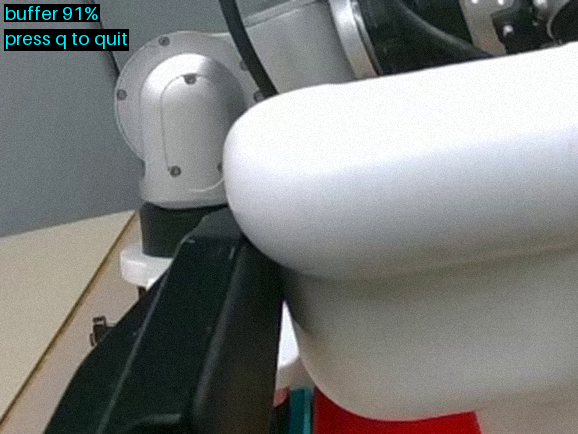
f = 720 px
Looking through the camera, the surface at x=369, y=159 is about 2.9 inches away.
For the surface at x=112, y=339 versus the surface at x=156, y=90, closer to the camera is the surface at x=112, y=339.
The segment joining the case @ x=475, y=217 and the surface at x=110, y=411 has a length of 1.5 inches.
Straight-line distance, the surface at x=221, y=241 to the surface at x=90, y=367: 0.8 inches.
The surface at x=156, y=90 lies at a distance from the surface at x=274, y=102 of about 9.4 inches.
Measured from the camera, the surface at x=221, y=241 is 3.3 inches away.
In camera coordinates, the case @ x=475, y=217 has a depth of 2.9 inches.
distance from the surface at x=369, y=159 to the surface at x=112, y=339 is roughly 1.2 inches
